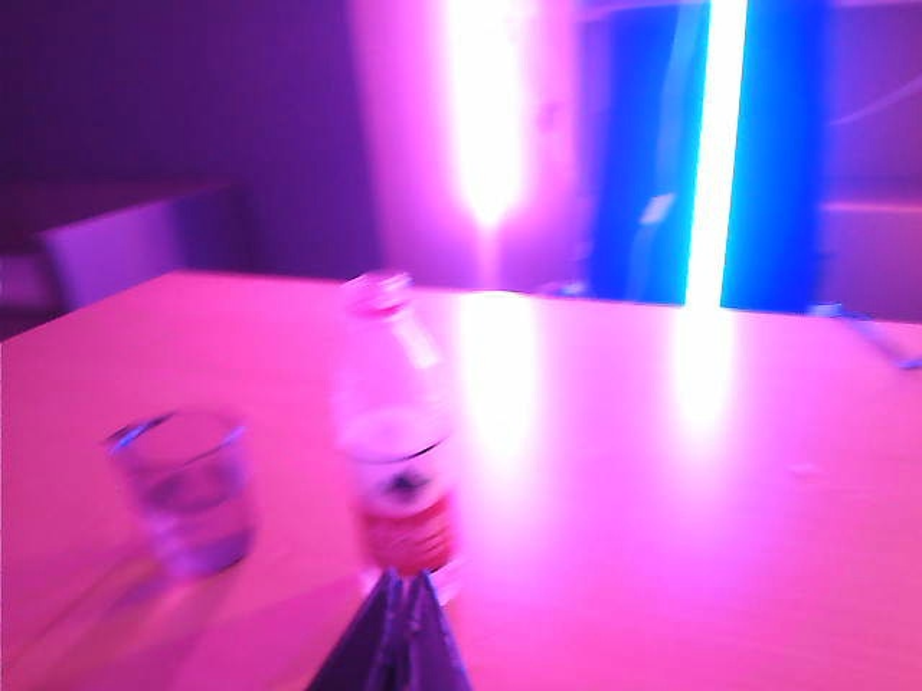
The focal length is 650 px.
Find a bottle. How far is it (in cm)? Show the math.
Position in the image: (392, 418)
Opposite edges: (337, 436), (448, 432)
Apparent size = sqrt((448 - 337)**2 + (436 - 432)**2) = 111 px
Real size ~ 6.7 cm
Distance = focal length * real size / apparent size = 650 * 6.7 / 111 = 39.2 cm
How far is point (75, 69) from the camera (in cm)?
231.5
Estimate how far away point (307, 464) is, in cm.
60.0
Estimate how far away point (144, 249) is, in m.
1.939
